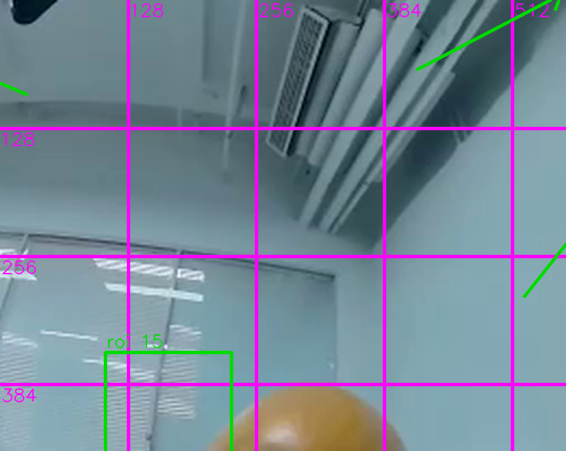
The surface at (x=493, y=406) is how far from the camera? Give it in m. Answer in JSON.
{"answer_m": 1.01}
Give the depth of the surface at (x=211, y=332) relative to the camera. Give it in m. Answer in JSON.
{"answer_m": 2.01}
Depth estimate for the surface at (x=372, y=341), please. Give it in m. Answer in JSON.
{"answer_m": 2.17}
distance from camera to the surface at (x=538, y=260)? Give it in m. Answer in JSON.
{"answer_m": 1.05}
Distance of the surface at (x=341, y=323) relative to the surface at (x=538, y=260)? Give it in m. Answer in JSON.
{"answer_m": 1.42}
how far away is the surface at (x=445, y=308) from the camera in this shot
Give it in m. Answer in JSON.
{"answer_m": 1.52}
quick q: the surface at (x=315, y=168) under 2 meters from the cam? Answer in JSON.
{"answer": false}
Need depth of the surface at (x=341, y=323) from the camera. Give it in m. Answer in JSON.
{"answer_m": 2.21}
